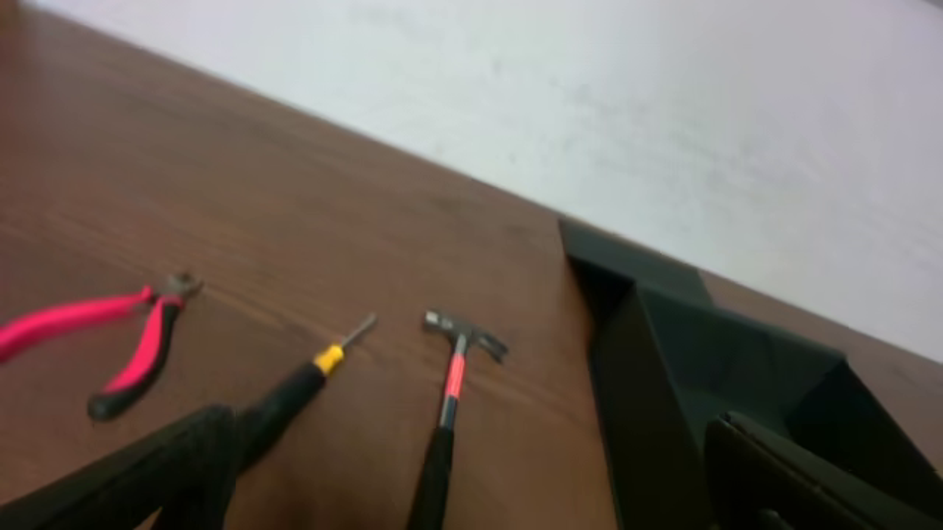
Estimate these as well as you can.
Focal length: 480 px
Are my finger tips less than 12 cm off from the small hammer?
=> No
